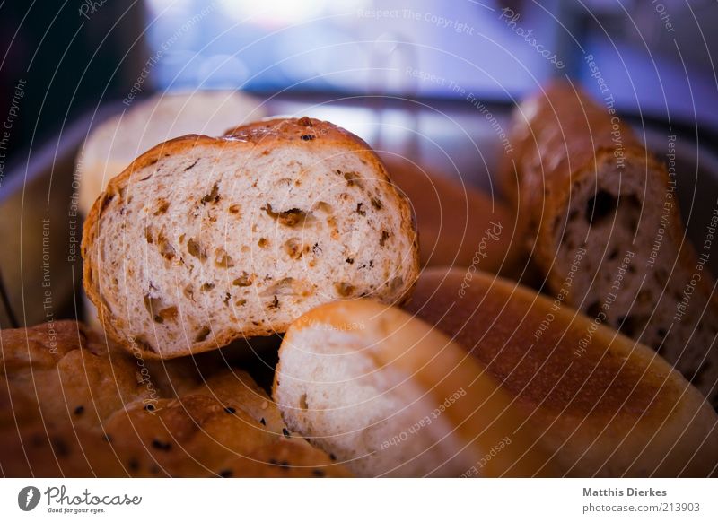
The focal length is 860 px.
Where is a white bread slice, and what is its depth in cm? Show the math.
Location: (244, 236)
Opposite edges: (85, 271), (406, 201)
Size in the image = √((406 − 85)² + (271 − 201)²) = 329 px
Physical size ≈ 10.5 cm
Distance from the camera = focal length × physical size ÷ size in the image = 860 × 10.5 ÷ 329 = 27.4 cm
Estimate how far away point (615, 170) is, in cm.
31.4
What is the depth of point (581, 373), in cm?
28.4
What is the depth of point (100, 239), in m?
0.270
